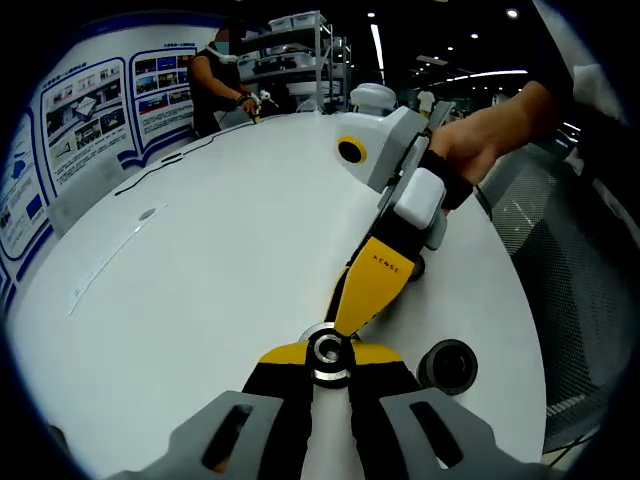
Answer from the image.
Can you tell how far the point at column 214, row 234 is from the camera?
9.6 in
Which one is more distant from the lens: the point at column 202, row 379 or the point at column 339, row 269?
the point at column 339, row 269
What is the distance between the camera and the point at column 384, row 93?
5.4 in
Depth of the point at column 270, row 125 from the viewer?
37.4 in
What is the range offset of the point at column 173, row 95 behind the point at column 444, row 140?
46.6 in
